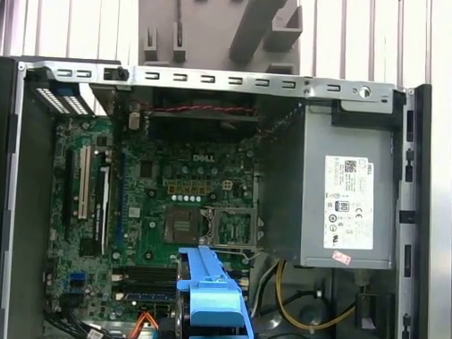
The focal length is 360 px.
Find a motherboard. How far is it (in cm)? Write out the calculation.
Pixel: (136, 198)
Endpoints: (50, 214), (258, 229)
Span in pixels = sqrt((258 - 50)^2 + (229 - 214)^2) = 209 px
Actual span: about 24.8 cm
Depth = focal length * actual span / span in pixels = 360 * 24.8 / 209 = 42.7 cm
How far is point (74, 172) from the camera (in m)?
0.42
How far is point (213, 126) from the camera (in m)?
0.33
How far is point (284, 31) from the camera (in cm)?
42.2
